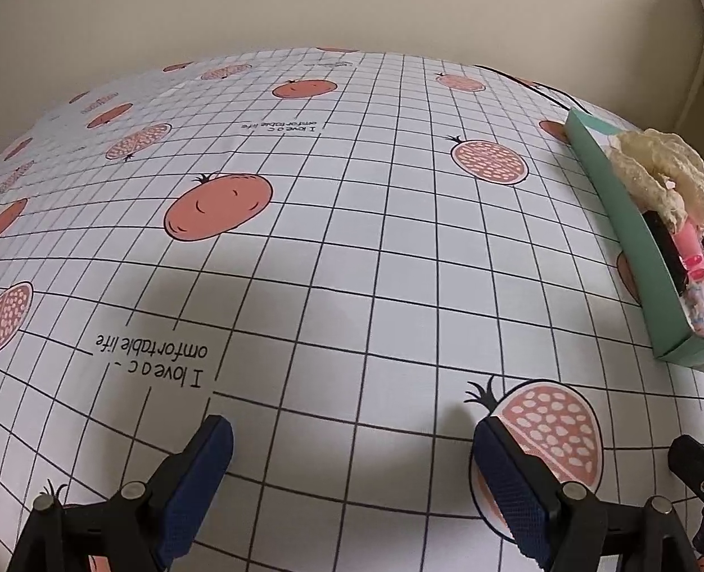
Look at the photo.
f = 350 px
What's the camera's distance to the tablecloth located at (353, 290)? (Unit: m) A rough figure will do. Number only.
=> 0.16
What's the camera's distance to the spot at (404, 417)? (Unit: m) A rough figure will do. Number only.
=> 0.12
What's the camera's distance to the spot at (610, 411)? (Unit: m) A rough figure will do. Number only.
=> 0.12
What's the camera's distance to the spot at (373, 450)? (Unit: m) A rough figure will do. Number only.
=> 0.11
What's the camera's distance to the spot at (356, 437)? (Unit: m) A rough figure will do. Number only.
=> 0.12
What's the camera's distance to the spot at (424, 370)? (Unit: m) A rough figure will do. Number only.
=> 0.13
